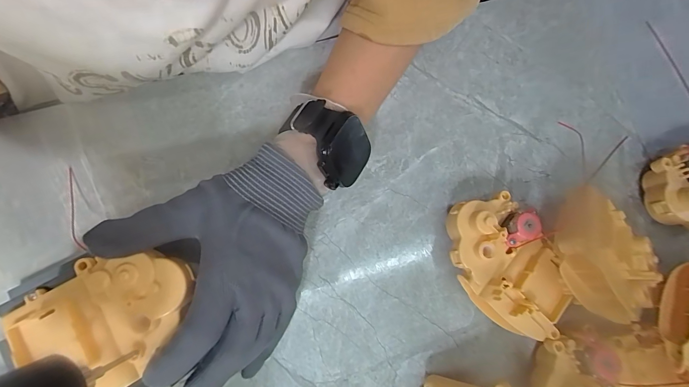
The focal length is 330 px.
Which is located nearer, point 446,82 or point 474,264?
point 474,264

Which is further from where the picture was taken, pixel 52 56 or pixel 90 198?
pixel 90 198

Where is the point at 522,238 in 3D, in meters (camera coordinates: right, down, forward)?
(0.124, 0.031, 0.230)

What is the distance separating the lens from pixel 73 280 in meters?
0.191

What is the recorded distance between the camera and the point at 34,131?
26.1 cm

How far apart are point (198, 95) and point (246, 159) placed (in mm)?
68

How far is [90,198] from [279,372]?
19.5 cm

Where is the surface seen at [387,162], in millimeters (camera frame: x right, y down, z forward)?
(35, -25, 271)

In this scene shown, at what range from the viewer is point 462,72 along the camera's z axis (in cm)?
28.7

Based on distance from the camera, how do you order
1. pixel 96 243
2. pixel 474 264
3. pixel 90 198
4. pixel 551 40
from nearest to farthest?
pixel 96 243 < pixel 474 264 < pixel 90 198 < pixel 551 40

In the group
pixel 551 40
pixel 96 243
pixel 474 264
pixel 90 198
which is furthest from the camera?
pixel 551 40

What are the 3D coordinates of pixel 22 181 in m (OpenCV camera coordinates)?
(-0.245, -0.009, 0.252)

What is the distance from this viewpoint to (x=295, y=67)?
28.1 cm

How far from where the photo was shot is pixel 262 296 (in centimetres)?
19.6

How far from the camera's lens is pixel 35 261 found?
0.803ft

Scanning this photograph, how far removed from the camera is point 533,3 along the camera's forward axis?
0.305 m

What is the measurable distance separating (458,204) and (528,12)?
199 millimetres

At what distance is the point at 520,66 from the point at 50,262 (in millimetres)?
409

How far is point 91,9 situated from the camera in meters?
0.160

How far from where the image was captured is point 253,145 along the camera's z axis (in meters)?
0.268

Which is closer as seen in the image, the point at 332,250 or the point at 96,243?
the point at 96,243

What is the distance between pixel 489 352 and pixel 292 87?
261 mm

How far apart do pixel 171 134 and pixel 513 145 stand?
282 millimetres
